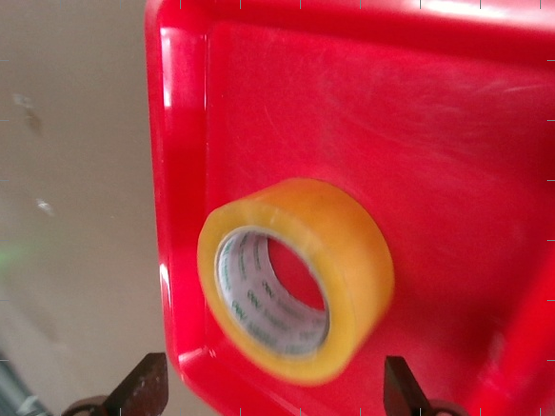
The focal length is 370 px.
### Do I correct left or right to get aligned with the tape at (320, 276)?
right

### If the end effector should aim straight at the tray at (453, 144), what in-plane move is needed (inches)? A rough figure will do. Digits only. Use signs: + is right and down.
+3, -4

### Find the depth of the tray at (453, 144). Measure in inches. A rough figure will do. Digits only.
7

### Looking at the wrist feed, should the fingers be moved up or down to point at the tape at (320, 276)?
up

